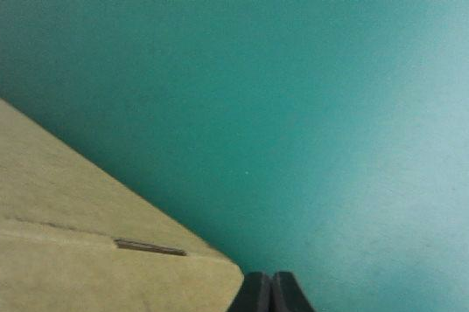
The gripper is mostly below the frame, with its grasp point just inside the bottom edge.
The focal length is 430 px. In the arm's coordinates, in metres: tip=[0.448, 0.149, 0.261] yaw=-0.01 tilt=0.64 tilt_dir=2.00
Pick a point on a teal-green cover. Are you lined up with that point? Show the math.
Teal-green cover: at (380, 131)
Going straight down, the gripper lands at: (345, 292)
Error right in the picture ≈ 0.026 m
Error up in the picture ≈ 0.107 m
Picture right, in the arm's axes = (cos(yaw), sin(yaw)) = (cos(-0.01), sin(-0.01)) = (1.000, -0.010)
Picture up, in the arm's axes = (-sin(yaw), cos(yaw)) = (0.010, 1.000)
Move = error right × picture right + error up × picture up = 0.026 × (1.000, -0.010) + 0.107 × (0.010, 1.000) = (0.027, 0.107) m
Target = tip + move = (0.448, 0.149) + (0.027, 0.107) = (0.475, 0.256) m
Length of the move = √(0.027² + 0.107²) = 0.110 m
Lined up (within 0.02 m)? 0.110 ≥ 0.02, so no
